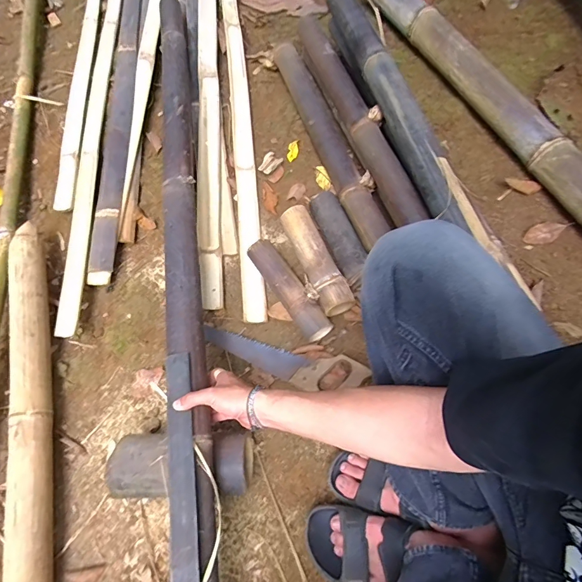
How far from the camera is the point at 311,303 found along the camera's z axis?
0.745 metres

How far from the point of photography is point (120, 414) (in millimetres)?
718

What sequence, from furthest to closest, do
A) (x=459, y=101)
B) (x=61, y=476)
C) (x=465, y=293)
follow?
(x=459, y=101)
(x=61, y=476)
(x=465, y=293)

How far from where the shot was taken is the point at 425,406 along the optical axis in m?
0.389

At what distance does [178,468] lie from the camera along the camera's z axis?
0.504 metres

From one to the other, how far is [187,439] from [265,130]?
0.804 meters

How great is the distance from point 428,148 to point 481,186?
26.9cm

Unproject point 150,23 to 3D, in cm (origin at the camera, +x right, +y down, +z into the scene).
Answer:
(-40.7, -77.6, 109.4)

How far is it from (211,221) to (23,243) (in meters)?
0.377

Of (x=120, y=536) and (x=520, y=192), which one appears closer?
(x=120, y=536)

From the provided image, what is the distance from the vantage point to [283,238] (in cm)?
86.8

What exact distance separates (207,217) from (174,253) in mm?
209

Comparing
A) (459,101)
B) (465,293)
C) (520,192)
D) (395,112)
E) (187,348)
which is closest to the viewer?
(465,293)

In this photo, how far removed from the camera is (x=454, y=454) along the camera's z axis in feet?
1.179

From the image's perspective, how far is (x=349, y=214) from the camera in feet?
2.756

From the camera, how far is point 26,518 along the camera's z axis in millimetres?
588

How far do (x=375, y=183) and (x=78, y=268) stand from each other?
25.77 inches

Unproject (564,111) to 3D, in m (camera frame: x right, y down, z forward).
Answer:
(0.678, -0.444, 0.936)

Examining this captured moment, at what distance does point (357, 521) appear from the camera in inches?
22.36

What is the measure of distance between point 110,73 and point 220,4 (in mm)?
439

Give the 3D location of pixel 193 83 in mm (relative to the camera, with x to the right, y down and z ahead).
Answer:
(-266, -564, 1025)

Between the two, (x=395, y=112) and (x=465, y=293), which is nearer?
(x=465, y=293)

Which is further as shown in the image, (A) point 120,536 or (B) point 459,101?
(B) point 459,101
